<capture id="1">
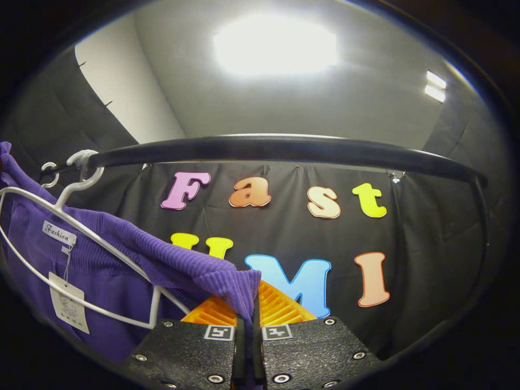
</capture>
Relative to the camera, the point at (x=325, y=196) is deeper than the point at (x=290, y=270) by 28.7 cm.
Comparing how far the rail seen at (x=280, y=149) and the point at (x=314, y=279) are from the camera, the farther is the point at (x=314, y=279).
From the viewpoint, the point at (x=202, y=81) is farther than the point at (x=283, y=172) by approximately 49.0 cm.
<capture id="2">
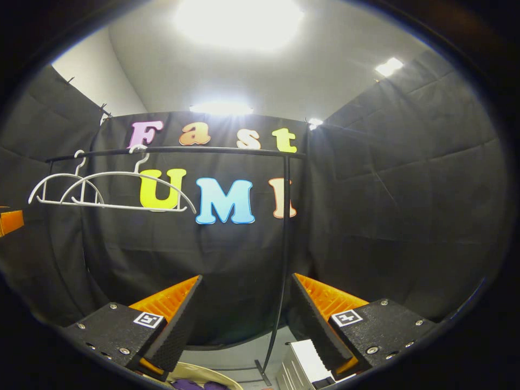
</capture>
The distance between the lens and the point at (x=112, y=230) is 71.7 cm.
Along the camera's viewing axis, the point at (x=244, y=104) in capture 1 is 182.4 cm out.
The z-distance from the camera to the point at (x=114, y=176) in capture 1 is 87.9 cm.
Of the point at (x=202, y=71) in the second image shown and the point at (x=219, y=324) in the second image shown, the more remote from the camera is the point at (x=202, y=71) in the second image shown.
